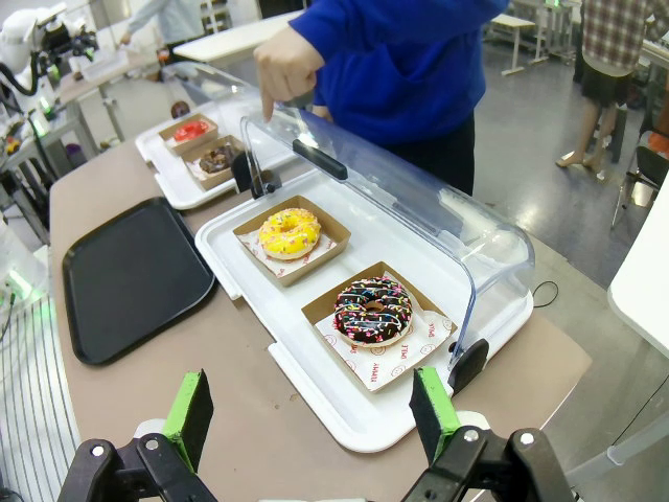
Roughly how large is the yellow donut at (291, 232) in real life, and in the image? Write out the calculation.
Real size ≈ 9.0 cm
Edges: (262, 247), (316, 220)
Apparent size = √((316 − 262)² + (247 − 220)²) = 60 px
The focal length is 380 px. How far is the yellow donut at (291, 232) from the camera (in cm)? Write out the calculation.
Distance from the camera = focal length × real size ÷ apparent size = 380 × 9.0 ÷ 60 = 57.0 cm
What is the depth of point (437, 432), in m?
0.10
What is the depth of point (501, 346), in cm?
39.7
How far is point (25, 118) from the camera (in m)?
1.28
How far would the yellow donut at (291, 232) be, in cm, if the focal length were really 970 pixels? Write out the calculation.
Distance from the camera = focal length × real size ÷ apparent size = 970 × 9.0 ÷ 60 = 145.5 cm
